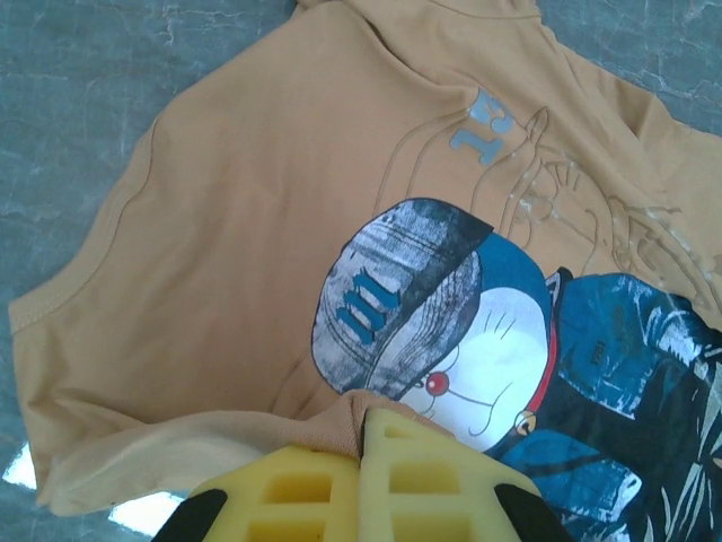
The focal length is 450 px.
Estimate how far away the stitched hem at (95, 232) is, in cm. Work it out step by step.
Actual size: about 10.7 cm
Edges: (19, 330), (150, 163)
Apparent size = sqrt((150 - 19)^2 + (330 - 163)^2) = 212 px
Distance from the camera = focal length * actual size / apparent size = 450 * 10.7 / 212 = 22.7 cm
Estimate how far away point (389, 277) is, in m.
0.262
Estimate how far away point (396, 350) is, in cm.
26.2
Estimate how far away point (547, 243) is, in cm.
28.5
